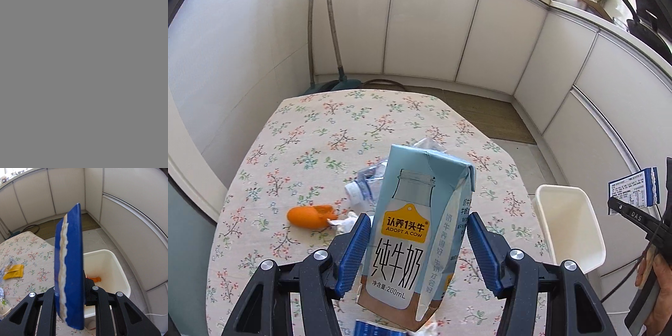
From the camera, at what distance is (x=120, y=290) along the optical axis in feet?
0.896

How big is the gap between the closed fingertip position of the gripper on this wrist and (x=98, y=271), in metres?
0.329

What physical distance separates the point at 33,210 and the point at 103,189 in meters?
0.801

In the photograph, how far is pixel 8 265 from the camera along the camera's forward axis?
0.222 metres

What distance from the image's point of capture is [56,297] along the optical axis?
0.204 ft

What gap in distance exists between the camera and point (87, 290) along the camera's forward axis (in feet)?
0.252

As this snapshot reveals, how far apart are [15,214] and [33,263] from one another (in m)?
0.864

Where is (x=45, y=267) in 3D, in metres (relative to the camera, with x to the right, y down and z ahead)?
(-0.146, 0.057, 0.275)

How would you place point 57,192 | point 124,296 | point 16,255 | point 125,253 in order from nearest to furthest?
point 124,296
point 16,255
point 125,253
point 57,192

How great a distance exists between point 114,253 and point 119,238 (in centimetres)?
15.1

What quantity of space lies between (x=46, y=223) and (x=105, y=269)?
939mm

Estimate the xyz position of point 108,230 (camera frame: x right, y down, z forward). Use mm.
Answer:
(220, -186, 667)

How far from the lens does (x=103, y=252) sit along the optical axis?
32.5cm

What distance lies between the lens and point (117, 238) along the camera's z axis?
1.881 ft

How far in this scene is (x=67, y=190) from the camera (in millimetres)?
705

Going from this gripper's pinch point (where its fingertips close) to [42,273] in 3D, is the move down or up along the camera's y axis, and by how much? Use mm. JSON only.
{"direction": "down", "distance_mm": 42}

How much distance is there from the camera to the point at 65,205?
85.1 centimetres

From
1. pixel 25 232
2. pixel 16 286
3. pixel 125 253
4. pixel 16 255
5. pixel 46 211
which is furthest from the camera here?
pixel 46 211

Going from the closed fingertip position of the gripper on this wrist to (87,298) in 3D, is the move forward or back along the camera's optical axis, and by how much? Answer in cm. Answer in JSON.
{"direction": "back", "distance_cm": 6.1}

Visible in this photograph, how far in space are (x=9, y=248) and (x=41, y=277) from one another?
1.064ft

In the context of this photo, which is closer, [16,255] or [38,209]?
[16,255]

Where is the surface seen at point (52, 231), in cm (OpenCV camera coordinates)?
(-34.9, -23.5, 82.0)

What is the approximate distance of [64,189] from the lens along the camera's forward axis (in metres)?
0.677

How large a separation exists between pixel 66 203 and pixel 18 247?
77.5 centimetres

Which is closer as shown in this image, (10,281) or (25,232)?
(10,281)

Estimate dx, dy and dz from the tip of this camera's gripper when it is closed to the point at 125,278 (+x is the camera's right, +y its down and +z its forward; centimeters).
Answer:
(16.4, 5.4, 12.0)

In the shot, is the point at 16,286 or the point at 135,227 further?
the point at 135,227
